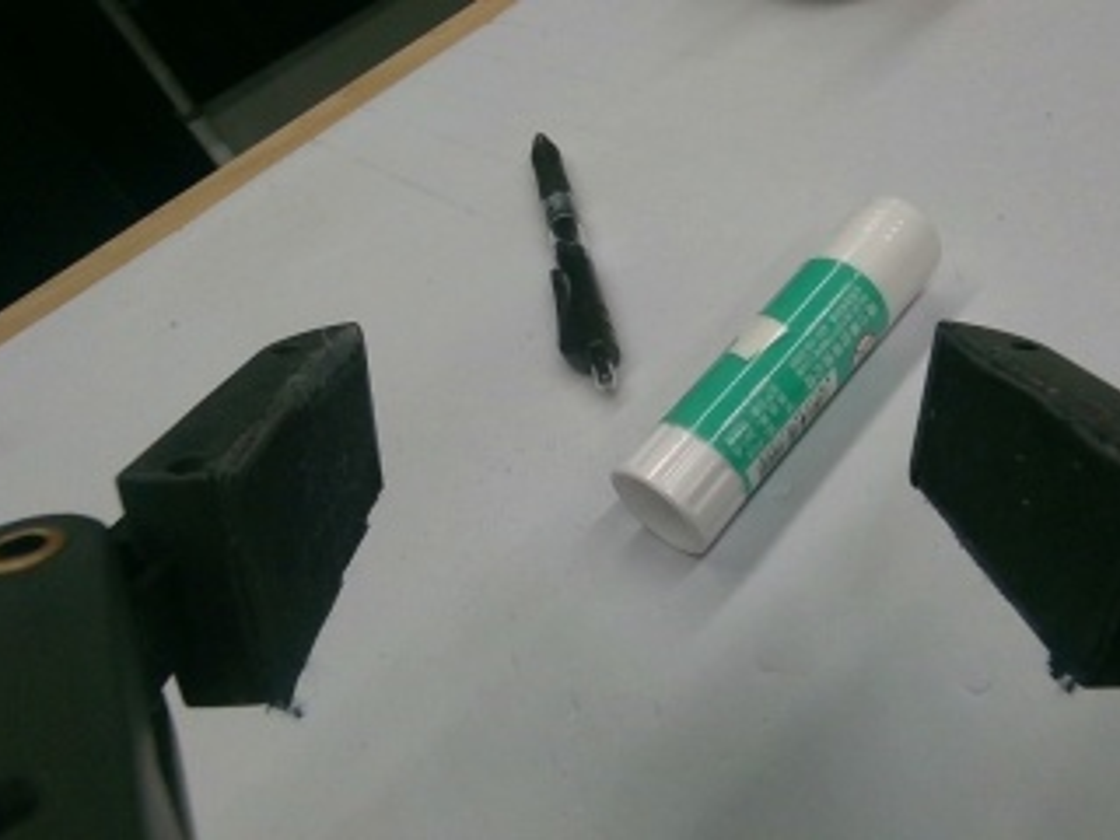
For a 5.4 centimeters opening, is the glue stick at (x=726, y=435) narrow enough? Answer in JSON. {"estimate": true}
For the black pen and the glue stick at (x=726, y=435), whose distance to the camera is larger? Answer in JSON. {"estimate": "black pen"}
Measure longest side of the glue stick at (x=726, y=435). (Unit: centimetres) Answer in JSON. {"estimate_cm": 9.9}
